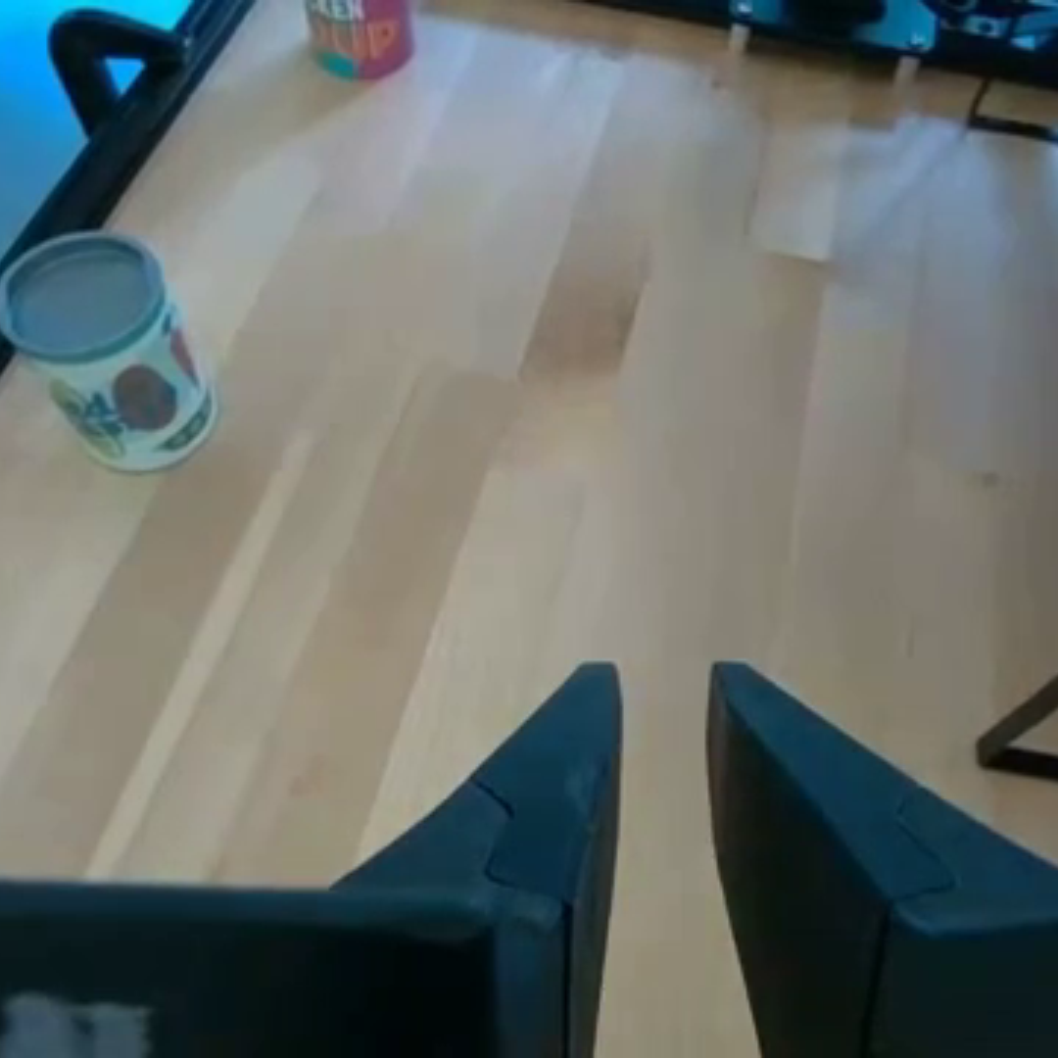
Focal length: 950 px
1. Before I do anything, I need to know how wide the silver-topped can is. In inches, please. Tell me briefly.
It measures about 2.4 inches.
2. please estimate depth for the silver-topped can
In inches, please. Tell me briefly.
About 15.0 inches from the camera.
